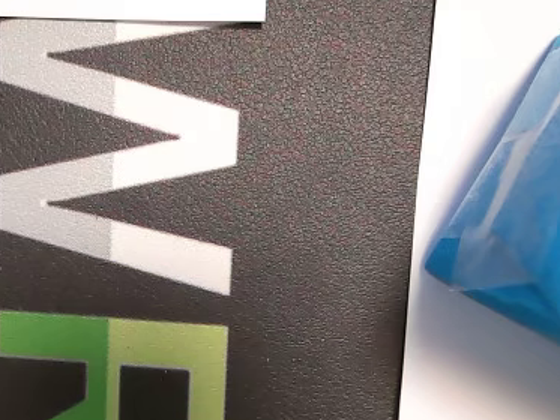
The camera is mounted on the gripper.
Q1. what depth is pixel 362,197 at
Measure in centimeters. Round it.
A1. 12 cm.

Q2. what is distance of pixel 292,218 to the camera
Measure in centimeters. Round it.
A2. About 12 cm from the camera.

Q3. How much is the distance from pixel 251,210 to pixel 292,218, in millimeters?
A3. Close to 9 mm.

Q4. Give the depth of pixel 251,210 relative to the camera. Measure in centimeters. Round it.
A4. 12 cm from the camera.

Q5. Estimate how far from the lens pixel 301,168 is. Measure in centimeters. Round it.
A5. Maybe 12 cm.

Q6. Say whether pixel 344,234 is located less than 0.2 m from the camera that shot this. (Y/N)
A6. Y

